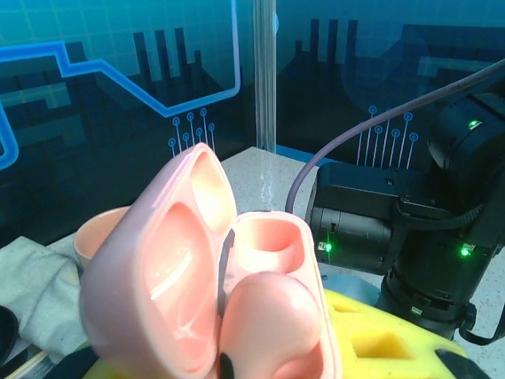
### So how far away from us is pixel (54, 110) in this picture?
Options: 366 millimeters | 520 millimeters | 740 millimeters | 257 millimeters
520 millimeters

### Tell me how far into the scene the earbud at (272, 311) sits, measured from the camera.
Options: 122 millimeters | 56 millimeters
56 millimeters

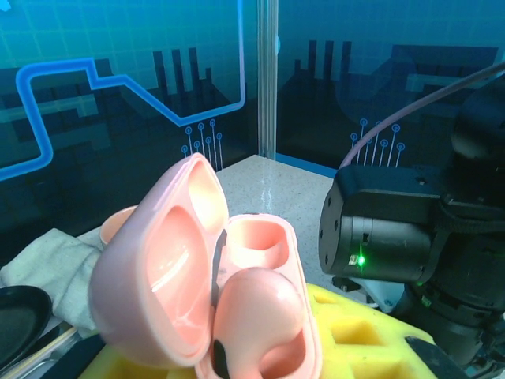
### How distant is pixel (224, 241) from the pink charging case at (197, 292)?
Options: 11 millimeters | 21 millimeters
21 millimeters

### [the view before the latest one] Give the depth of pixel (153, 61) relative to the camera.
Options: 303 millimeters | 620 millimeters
620 millimeters

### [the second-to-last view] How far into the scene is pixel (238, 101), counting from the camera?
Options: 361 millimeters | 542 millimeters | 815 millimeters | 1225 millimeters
815 millimeters

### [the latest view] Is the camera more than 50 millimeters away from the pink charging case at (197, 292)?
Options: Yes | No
Yes

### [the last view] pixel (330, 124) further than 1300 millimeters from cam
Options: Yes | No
No

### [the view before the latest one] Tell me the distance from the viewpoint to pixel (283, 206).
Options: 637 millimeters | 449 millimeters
637 millimeters

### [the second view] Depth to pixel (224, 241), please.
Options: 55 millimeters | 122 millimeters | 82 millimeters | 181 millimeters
82 millimeters

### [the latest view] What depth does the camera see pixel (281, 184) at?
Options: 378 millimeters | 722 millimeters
722 millimeters

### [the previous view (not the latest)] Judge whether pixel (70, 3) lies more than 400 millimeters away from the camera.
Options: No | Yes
Yes

